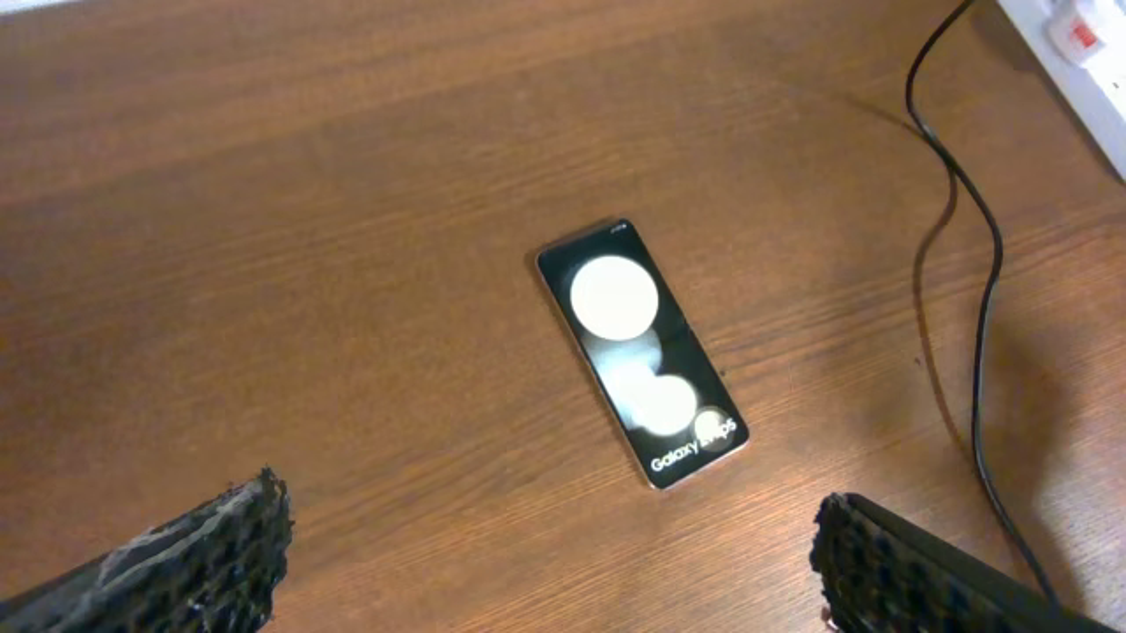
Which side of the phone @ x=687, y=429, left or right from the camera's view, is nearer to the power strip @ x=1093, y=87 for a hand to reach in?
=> right
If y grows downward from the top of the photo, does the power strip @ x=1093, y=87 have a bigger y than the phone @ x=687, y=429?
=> no
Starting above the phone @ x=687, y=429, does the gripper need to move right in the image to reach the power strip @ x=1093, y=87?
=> yes
